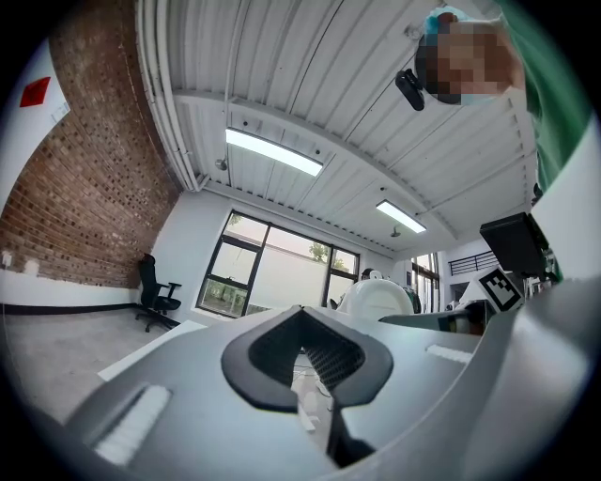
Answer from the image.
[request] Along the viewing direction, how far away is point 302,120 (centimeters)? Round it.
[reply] 136
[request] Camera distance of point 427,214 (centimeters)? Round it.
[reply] 201
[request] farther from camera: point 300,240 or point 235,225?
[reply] point 300,240
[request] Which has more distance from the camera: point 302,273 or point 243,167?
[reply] point 302,273
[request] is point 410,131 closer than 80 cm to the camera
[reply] Nope
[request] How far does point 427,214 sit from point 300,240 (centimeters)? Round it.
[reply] 278
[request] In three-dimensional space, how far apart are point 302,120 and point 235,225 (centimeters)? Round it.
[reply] 252
